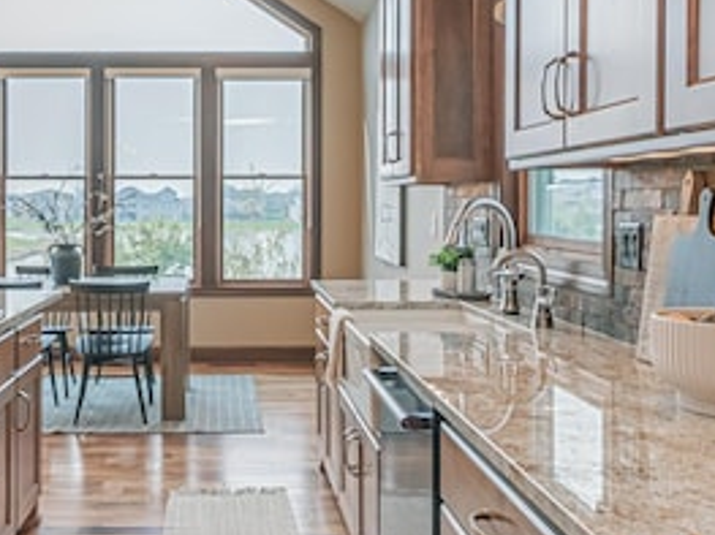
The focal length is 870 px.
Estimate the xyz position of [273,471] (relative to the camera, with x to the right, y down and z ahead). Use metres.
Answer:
(-0.42, 0.95, 4.20)

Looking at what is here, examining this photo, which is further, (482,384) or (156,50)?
(156,50)

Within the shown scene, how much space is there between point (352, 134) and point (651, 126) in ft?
18.1

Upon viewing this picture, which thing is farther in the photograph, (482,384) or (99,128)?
(99,128)

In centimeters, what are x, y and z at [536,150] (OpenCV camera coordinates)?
(40, -28, 214)

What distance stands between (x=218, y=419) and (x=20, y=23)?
3646 mm

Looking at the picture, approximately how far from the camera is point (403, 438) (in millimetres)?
2083

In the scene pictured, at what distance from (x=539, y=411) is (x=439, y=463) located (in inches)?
10.6

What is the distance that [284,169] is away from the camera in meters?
7.07

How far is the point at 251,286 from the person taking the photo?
701cm

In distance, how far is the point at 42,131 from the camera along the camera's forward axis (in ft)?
21.8

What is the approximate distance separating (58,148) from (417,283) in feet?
12.4

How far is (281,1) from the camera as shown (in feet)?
22.3

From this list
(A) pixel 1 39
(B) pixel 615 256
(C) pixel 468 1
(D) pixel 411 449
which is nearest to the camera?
(D) pixel 411 449

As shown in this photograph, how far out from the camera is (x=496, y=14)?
3.20 m

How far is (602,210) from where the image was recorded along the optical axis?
263cm

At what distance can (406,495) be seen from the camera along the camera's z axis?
2119 mm

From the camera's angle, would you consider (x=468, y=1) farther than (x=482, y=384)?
Yes

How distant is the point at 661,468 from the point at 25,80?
631 centimetres

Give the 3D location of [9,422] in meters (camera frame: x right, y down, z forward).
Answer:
(-1.18, 0.53, 2.84)

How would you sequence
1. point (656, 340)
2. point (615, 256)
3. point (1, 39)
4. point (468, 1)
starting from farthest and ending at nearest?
point (1, 39), point (468, 1), point (615, 256), point (656, 340)

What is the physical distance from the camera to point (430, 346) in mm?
2359

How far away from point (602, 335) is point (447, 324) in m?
0.72
